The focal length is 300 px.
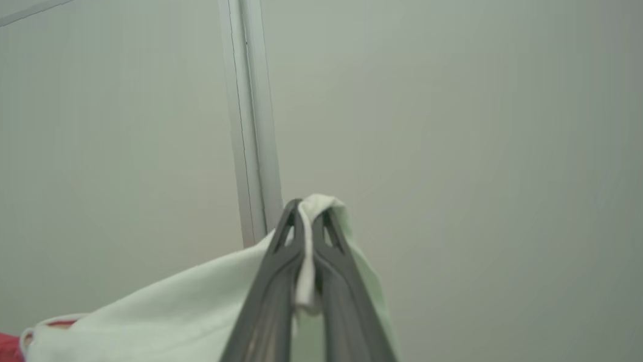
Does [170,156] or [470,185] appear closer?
[470,185]

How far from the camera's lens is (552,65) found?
0.40 meters

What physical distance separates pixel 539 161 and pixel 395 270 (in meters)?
0.24

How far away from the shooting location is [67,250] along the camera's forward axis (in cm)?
51.5

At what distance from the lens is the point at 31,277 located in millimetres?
522

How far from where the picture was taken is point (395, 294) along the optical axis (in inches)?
16.28

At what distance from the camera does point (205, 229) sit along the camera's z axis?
0.47 meters

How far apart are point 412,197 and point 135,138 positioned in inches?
18.64

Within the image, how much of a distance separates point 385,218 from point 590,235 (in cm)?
25.9

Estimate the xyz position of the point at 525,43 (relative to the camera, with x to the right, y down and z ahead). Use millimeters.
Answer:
(278, -188, 412)

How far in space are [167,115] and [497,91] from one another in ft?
1.69

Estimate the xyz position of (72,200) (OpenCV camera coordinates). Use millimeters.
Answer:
(-458, 35, 522)

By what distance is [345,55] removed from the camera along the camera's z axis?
0.45 meters

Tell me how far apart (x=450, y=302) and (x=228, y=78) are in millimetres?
481

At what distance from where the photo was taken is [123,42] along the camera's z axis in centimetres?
53.2

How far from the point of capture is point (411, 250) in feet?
1.36

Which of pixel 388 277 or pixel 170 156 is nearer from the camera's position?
pixel 388 277

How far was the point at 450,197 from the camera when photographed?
0.41m

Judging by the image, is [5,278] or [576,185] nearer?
[576,185]

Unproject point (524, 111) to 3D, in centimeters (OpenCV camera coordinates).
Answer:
(27.1, -9.3, 40.4)

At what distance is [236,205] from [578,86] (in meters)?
0.51
